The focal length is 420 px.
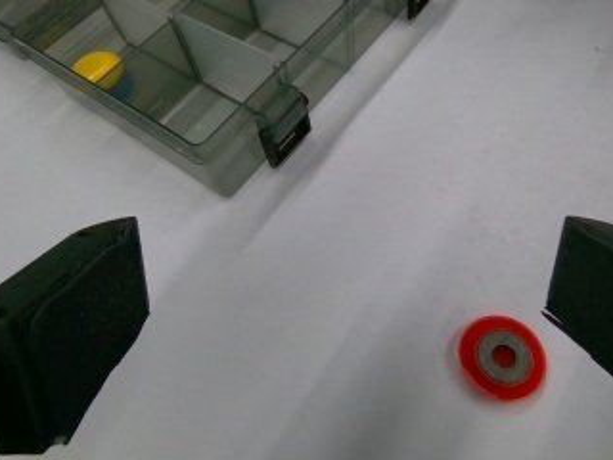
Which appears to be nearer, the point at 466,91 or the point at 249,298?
the point at 249,298

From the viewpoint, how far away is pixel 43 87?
242 mm

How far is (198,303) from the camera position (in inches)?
6.77

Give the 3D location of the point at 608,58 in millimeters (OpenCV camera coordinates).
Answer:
(152, -87, 204)

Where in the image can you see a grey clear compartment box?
(190, 91)

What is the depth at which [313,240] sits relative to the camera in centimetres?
17.8

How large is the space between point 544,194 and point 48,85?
0.269 meters

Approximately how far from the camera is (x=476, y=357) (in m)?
0.141

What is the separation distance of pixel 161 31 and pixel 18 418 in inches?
6.93

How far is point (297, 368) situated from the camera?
0.511 feet

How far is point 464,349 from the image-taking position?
0.144 meters

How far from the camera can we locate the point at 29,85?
9.64 inches

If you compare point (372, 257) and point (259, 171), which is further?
point (259, 171)

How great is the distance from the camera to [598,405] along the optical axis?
0.138 metres

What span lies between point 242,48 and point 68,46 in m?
0.122

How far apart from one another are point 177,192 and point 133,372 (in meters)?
0.082

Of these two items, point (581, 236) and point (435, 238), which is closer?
point (581, 236)

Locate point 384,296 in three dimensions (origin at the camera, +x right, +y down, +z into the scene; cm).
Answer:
(3.1, 2.6, 16.4)
